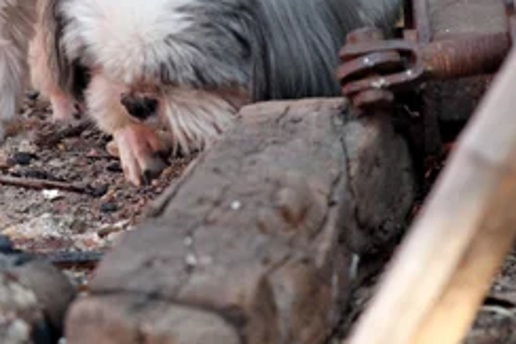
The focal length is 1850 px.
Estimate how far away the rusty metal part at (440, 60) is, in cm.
321.1
